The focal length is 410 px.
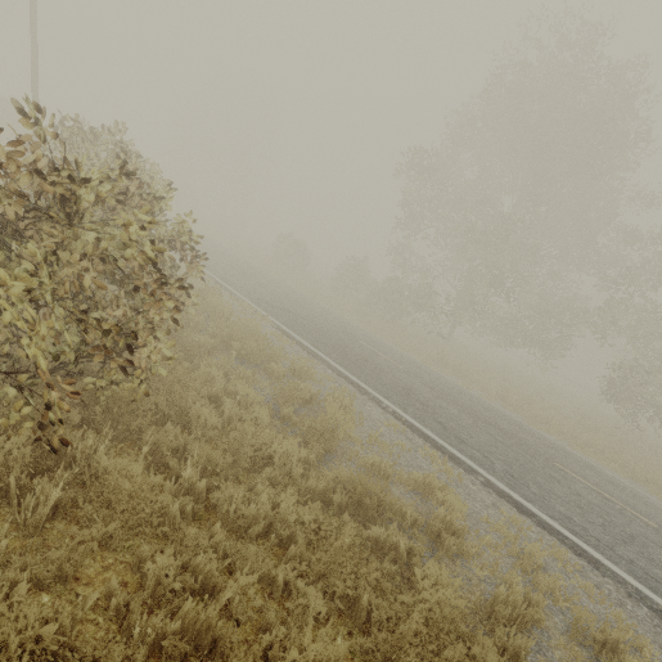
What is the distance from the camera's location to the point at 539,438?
12475 mm

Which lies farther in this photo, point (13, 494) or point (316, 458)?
point (316, 458)

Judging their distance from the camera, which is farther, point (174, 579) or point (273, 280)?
point (273, 280)

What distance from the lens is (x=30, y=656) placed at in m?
2.12

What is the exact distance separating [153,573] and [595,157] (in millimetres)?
25736

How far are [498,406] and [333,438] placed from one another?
11.8 metres

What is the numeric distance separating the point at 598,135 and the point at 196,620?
26758 mm

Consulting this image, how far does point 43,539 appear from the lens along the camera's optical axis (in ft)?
10.3

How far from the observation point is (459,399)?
42.5ft

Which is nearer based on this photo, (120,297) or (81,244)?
(81,244)

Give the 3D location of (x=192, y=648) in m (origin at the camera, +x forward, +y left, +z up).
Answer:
(2.81, 1.01, -2.32)

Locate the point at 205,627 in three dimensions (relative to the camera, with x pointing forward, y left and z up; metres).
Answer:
(2.78, 0.91, -2.14)

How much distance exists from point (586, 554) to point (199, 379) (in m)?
6.76

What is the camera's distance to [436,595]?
138 inches

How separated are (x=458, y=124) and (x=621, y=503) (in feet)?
84.1

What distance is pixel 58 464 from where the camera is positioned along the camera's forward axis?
3.83m

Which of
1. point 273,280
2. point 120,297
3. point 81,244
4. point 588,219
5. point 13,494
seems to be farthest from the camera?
point 588,219

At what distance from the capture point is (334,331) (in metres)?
15.2

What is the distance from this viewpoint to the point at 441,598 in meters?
3.66

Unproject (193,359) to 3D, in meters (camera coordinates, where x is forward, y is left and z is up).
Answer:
(7.69, 2.62, -0.56)

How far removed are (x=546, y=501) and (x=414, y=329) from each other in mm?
21383

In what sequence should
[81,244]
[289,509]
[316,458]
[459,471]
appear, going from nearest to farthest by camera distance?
1. [81,244]
2. [289,509]
3. [316,458]
4. [459,471]
